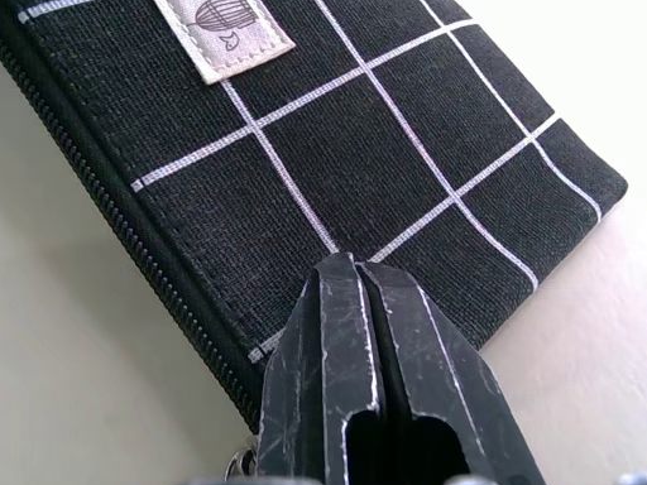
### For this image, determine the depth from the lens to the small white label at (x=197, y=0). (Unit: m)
0.112 metres

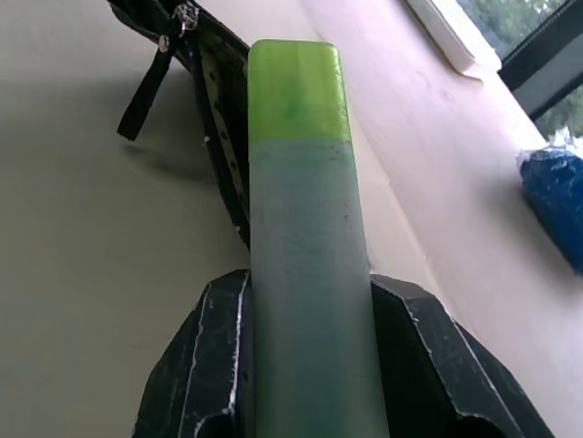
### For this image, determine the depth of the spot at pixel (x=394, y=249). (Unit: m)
0.300 metres

